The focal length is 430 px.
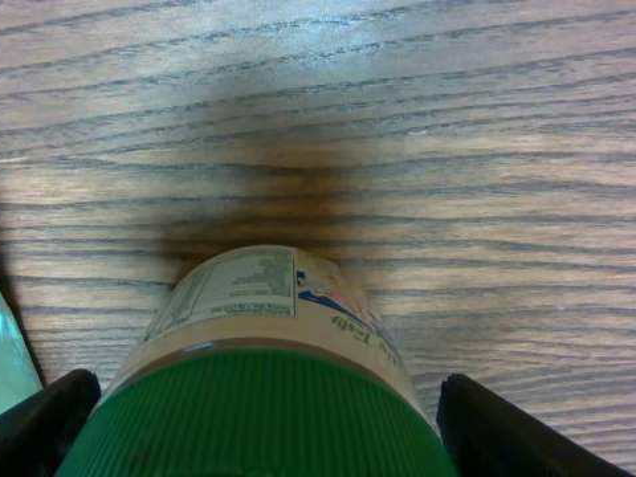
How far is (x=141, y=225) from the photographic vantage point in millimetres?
119

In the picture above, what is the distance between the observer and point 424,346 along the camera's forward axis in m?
0.135

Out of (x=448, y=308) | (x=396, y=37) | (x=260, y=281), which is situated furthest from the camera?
(x=448, y=308)

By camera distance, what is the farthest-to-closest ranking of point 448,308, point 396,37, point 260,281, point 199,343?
point 448,308
point 396,37
point 260,281
point 199,343

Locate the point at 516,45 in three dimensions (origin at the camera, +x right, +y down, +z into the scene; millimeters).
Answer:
(50, -49, 115)

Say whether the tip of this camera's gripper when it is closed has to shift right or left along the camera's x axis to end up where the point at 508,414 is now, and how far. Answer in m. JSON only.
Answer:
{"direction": "right", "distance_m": 0.042}

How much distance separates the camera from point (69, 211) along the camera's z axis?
0.116 metres

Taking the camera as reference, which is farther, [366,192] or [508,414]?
[366,192]

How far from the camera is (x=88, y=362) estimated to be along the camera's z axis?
0.128 m

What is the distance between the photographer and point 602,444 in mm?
148

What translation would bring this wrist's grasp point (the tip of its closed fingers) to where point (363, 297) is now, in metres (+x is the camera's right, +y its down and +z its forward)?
(0.022, -0.019, 0.021)

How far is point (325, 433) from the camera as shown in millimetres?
51

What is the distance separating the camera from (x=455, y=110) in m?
0.118

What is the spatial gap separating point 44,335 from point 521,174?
0.486ft

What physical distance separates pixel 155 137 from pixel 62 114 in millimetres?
26

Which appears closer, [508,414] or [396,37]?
[508,414]

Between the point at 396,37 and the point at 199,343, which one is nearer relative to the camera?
the point at 199,343

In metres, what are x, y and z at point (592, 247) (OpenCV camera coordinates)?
(0.078, 0.002, 0.131)

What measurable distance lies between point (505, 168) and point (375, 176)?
3.5cm

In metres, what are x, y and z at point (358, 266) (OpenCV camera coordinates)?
(0.011, 0.008, 0.127)

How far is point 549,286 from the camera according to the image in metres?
0.133

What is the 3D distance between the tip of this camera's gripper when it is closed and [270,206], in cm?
5.1

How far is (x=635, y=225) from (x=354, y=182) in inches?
3.17

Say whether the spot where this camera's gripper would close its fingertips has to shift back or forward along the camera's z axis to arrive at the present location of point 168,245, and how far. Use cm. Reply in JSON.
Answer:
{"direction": "forward", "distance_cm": 2.6}

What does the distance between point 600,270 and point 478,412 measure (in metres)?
0.077

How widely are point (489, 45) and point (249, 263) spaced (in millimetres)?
83

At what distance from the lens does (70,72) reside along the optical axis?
0.351 ft
